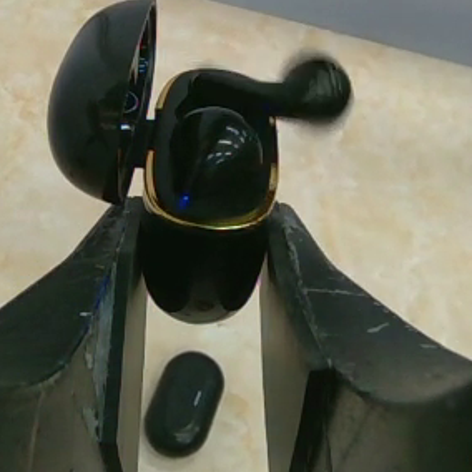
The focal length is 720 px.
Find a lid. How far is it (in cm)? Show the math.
Pixel: (98, 103)
Opposite edges: (53, 88), (146, 102)
Size in pixels = √((146 - 53)² + (102 - 88)²) = 94 px
True size ≈ 1.6 cm
Distance from the camera = focal length × true size / size in pixels = 720 × 1.6 / 94 = 12.3 cm
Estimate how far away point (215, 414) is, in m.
0.44
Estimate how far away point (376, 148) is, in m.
0.63
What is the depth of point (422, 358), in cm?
7.3
